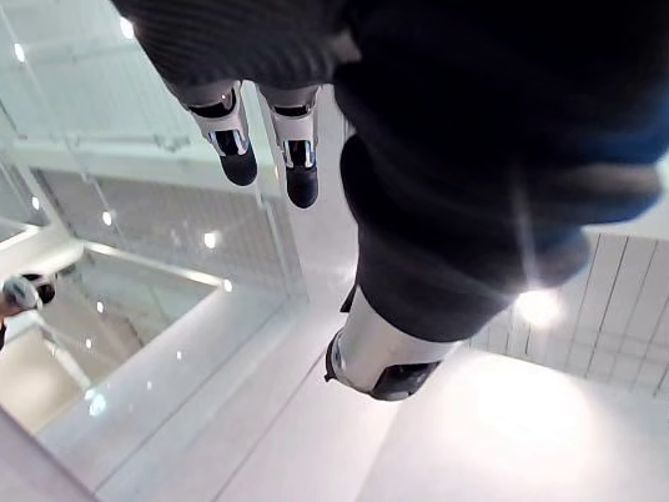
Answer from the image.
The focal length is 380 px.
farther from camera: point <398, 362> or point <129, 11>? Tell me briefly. Point <398, 362>, by depth.
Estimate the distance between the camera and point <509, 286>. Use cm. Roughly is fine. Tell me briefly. Roughly 8 centimetres from the viewpoint.
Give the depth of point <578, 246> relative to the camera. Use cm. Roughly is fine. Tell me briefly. Somewhere near 8 centimetres.
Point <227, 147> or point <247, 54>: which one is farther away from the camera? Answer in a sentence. My answer is point <227, 147>.
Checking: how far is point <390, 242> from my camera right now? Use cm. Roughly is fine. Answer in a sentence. That's 7 centimetres.
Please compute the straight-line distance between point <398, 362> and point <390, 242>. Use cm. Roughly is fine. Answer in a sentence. I'd say 6 centimetres.
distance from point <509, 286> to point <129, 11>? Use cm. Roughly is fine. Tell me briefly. Roughly 9 centimetres.
